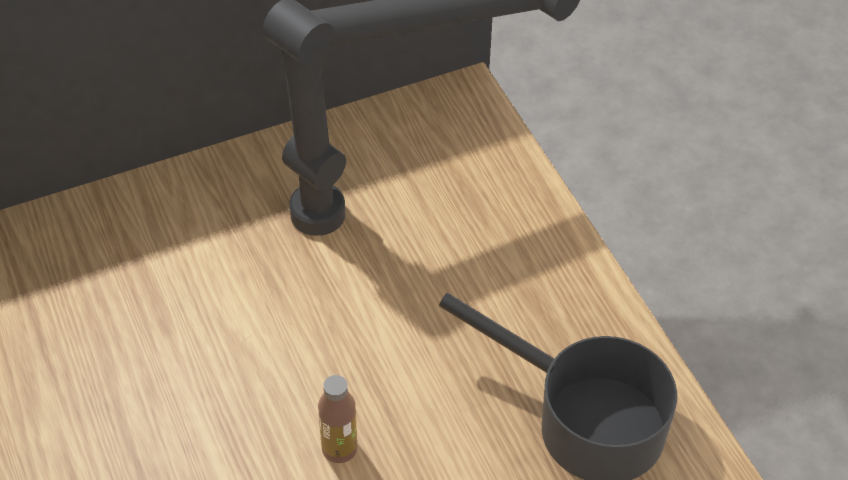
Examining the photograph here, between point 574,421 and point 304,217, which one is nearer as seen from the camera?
point 574,421

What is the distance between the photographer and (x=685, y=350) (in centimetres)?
294.1

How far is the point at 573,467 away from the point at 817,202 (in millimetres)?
1469

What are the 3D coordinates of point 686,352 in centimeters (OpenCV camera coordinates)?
(51.7, 22.2, 293.8)

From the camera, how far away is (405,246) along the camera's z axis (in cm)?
217.9

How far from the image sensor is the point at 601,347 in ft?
6.49

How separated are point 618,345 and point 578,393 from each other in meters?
0.09

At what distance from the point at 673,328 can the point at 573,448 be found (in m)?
1.13

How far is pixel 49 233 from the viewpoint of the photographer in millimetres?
2188

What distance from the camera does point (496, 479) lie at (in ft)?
6.34

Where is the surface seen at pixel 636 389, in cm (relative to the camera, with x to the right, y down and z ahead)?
(28.8, 20.2, 202.0)

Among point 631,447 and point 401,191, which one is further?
point 401,191

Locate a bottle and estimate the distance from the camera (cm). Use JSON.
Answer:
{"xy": [337, 421], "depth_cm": 186.9}

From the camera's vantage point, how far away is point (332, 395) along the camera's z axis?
1839mm

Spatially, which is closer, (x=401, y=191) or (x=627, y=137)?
(x=401, y=191)

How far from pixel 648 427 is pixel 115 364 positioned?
72.8cm

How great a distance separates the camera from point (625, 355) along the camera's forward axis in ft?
6.50

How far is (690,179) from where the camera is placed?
3.23 m
